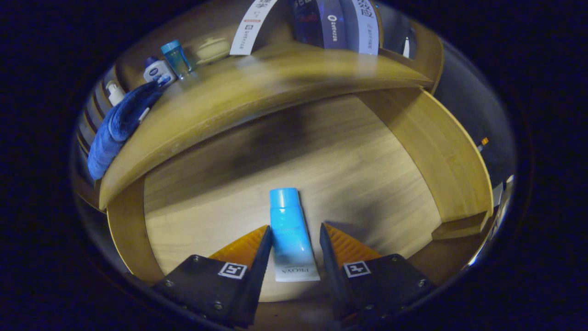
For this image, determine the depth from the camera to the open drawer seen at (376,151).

0.190 m

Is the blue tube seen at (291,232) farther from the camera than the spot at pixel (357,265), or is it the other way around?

The blue tube seen at (291,232)

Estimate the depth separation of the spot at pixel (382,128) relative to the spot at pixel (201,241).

0.050 m

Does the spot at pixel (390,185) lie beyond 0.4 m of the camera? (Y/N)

N

